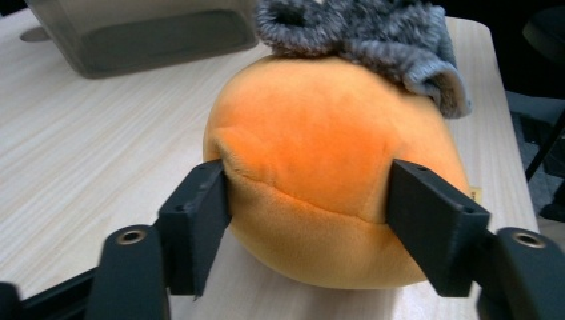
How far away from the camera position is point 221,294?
0.507 feet

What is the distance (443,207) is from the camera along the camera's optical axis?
70 millimetres

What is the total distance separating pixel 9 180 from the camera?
202mm

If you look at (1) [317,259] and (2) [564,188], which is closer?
(1) [317,259]

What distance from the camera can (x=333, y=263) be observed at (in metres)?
0.092

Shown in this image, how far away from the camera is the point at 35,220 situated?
181 mm

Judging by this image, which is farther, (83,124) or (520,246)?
(83,124)

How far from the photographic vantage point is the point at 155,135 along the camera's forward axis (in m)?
0.234

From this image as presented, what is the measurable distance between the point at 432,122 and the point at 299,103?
0.047 metres

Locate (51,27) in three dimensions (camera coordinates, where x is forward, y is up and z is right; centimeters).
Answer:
(24.3, 11.3, -19.6)

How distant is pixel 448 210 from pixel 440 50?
0.063m

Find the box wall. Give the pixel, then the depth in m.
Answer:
[147,34], 0.271 m

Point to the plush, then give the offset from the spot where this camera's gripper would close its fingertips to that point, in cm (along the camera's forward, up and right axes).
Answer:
(333,174), offset (-2.5, 0.3, 0.6)

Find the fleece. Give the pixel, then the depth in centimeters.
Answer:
[360, 34], 10.1 centimeters

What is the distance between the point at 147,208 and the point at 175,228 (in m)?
0.138

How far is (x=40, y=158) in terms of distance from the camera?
0.216m

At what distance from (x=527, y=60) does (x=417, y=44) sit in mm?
1195

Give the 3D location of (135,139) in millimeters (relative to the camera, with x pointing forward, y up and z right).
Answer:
(230, 17, -118)

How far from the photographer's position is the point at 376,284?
9.8 cm
